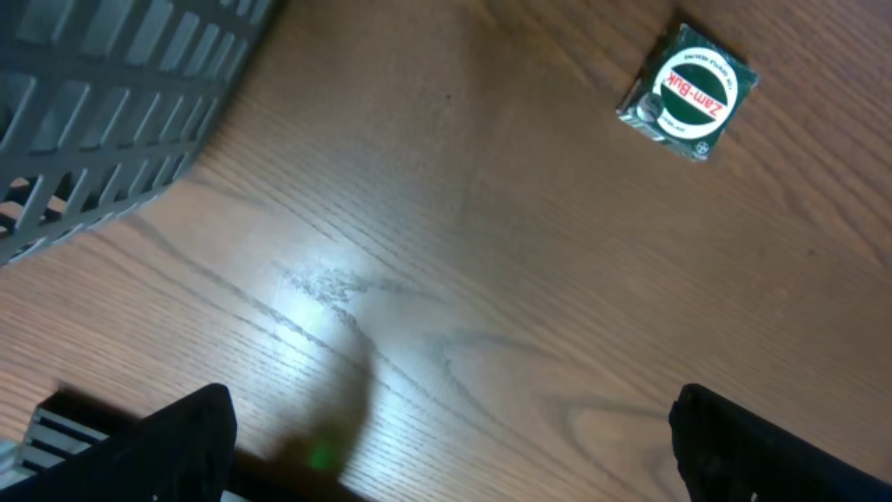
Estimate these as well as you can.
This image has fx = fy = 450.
Query: What's the left-right and up-down distance between where the gripper is pointing and the green tin at (x=679, y=105), in meters? A rough figure will do. Answer in JSON. Positive means right and up.
Result: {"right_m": 0.15, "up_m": 0.03}
Query: how far is the green tin at (x=679, y=105) in front of gripper along the direction its pointing
Give it in meters. A rough figure will do. Answer in JSON.
Result: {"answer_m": 0.23}
